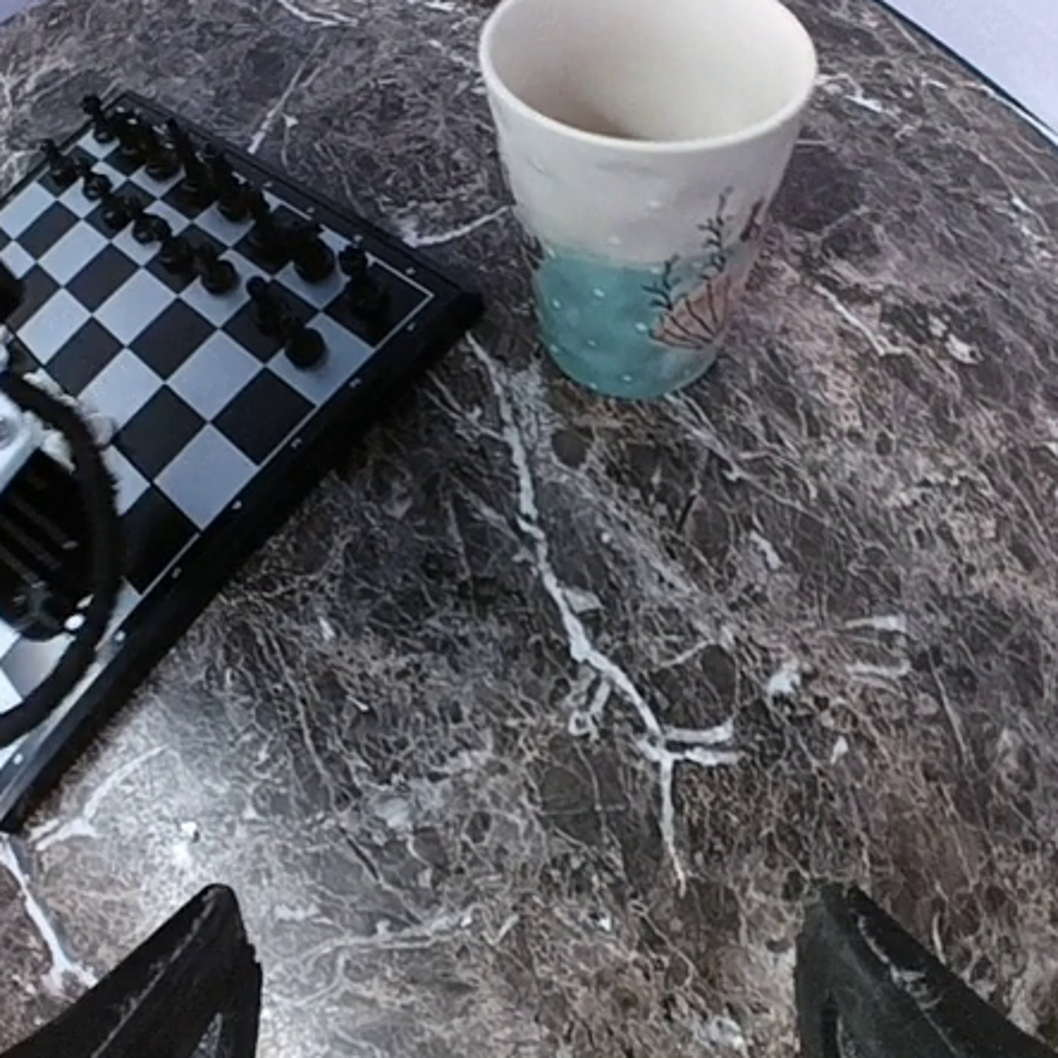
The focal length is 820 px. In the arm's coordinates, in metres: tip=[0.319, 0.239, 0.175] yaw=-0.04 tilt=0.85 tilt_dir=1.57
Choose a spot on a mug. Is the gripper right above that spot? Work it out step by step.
Mug: pixel (650, 82)
Where the gripper would land: (554, 883)
Gap right in the picture ~ 0.040 m
Gap up in the picture ~ 0.237 m
Picture right, in the arm's axes = (cos(yaw), sin(yaw)) = (cos(-0.04), sin(-0.04)) = (0.999, -0.040)
Picture up, in the arm's axes = (-sin(yaw), cos(yaw)) = (0.040, 0.999)
Move = gap right * picture right + gap up * picture up = 0.040 * (0.999, -0.040) + 0.237 * (0.040, 0.999) = (0.049, 0.235) m
Target = tip + move = (0.319, 0.239) + (0.049, 0.235) = (0.368, 0.474) m
Length of the move = sqrt(0.049**2 + 0.235**2) = 0.240 m
Lined up (within 0.02 m)? 0.240 >= 0.02, so no
